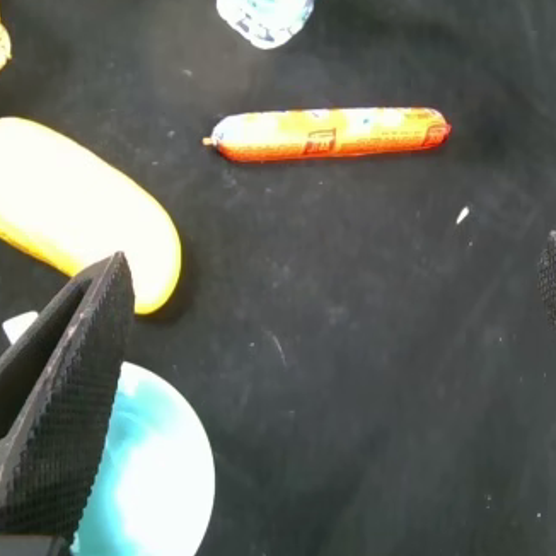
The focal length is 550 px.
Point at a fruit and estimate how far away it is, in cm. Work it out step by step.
Pixel: (72, 214)
Endpoints: (46, 261), (101, 161)
Span in pixels = √((101 − 46)² + (261 − 161)²) = 114 px
Actual span ≈ 5.5 cm
Depth = focal length × actual span / span in pixels = 550 × 5.5 / 114 = 26.5 cm
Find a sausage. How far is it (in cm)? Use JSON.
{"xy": [328, 137], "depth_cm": 34.3}
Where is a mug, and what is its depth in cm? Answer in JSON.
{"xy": [149, 486], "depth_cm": 24.9}
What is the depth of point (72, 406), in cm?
8.6
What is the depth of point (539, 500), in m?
0.317
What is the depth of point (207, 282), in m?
0.303
